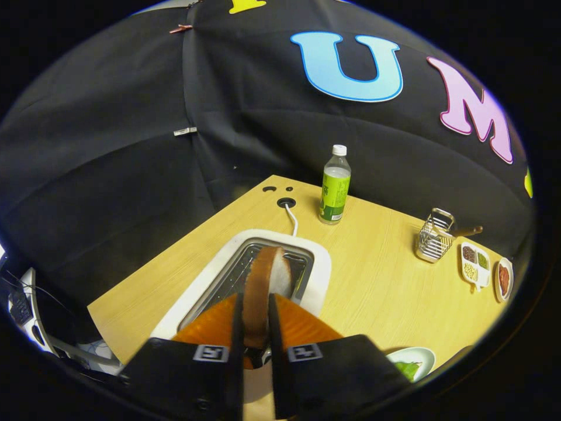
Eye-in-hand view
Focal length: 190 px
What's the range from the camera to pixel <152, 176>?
56.1 cm.
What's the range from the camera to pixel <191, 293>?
14.2 cm.
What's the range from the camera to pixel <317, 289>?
14.6 cm.
